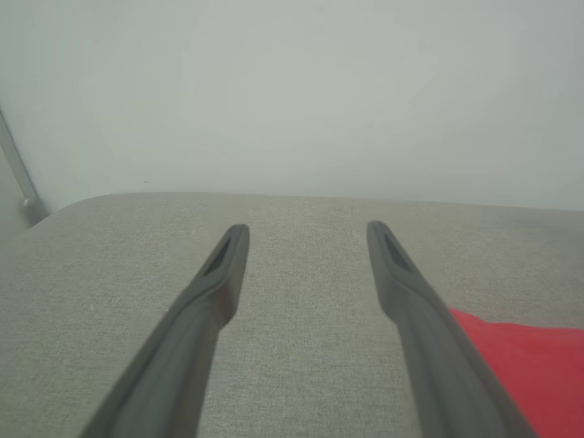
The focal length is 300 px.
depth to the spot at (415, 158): 25 inches.
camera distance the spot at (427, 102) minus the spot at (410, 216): 5 inches.
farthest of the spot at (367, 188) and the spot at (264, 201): The spot at (367, 188).
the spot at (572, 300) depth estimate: 11 inches.
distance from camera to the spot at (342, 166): 25 inches.
